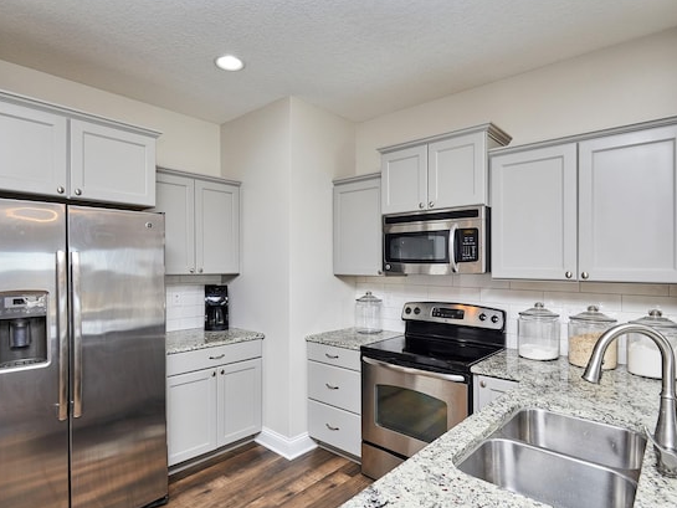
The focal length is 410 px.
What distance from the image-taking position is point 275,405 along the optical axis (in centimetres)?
312

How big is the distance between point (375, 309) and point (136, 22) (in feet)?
8.23

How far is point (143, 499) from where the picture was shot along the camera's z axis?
2274 millimetres

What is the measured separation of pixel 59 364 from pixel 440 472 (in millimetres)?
1866

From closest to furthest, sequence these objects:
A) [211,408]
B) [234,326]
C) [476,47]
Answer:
[476,47], [211,408], [234,326]

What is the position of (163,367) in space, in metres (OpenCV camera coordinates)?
(-1.03, 0.66, 2.36)

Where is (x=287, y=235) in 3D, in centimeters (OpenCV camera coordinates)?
(-38, -14, 302)

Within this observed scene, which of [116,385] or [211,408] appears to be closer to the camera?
[116,385]

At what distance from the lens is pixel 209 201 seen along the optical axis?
3197 millimetres

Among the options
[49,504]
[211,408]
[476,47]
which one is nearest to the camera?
[49,504]

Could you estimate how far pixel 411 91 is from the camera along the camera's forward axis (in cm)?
303

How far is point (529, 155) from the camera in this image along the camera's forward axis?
94.3 inches

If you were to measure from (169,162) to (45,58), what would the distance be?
1054 mm

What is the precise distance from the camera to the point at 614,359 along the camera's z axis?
7.28 feet

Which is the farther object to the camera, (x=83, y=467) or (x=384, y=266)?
(x=384, y=266)

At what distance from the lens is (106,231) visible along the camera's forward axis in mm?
2137

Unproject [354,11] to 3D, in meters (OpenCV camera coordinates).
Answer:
(0.08, -1.22, 2.07)

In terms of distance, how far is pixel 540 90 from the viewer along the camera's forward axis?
8.85 feet

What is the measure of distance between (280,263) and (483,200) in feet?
4.87

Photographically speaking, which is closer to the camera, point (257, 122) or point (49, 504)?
point (49, 504)

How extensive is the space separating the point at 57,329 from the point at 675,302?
3.15 meters

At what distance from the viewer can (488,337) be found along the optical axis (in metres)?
2.79

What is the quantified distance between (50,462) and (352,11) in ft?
8.79
